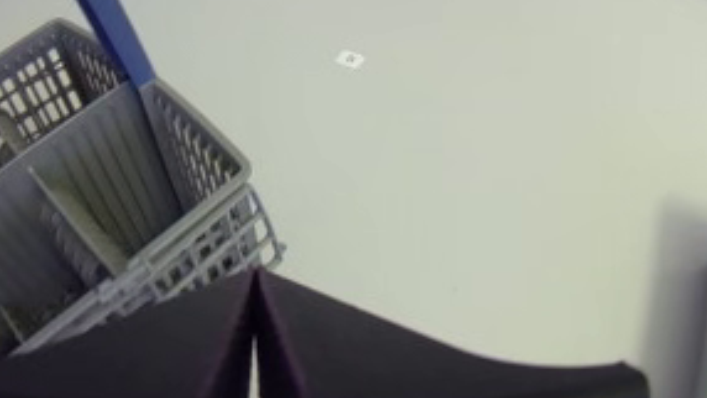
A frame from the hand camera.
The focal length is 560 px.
<question>Tell me which of the spot at pixel <421, 85> and the spot at pixel <461, 270> is more distant from the lens.</question>
<answer>The spot at pixel <421, 85></answer>
<question>Work out how far the spot at pixel <297, 3> is from the camera's viewpoint.</question>
<answer>~43.3 centimetres</answer>
<question>What's the camera's distance to the spot at pixel <493, 149>?</question>
<answer>~34.6 centimetres</answer>
<question>Is the spot at pixel <161, 16> or is the spot at pixel <258, 179> the farther one from the camera?</question>
<answer>The spot at pixel <161, 16></answer>
<question>Kindly provide the distance between the spot at pixel <258, 179> and the spot at pixel <421, 85>.</question>
<answer>~13.1 centimetres</answer>
<question>How far back from the lens is the spot at pixel <285, 92>?</question>
<answer>~37.5 centimetres</answer>
